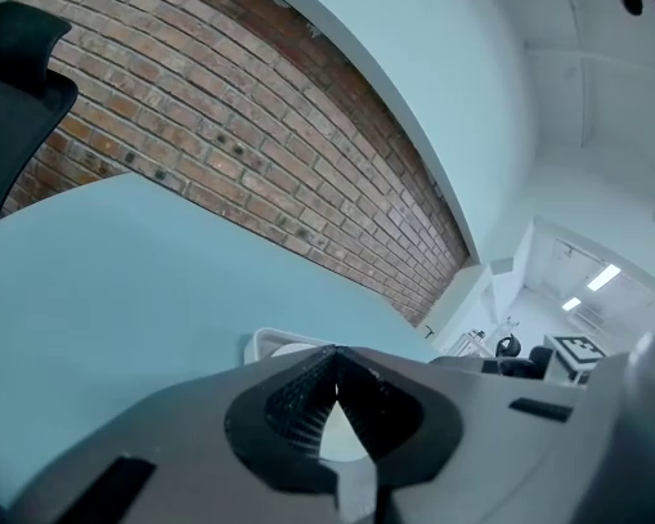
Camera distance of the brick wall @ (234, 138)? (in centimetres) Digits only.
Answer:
51.2
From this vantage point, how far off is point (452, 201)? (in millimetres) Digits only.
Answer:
970
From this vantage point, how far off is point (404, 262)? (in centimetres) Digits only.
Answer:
117.7
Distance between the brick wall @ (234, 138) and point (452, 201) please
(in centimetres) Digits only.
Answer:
111.8
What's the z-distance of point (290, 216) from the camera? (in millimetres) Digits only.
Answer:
719
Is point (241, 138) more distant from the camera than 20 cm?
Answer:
yes
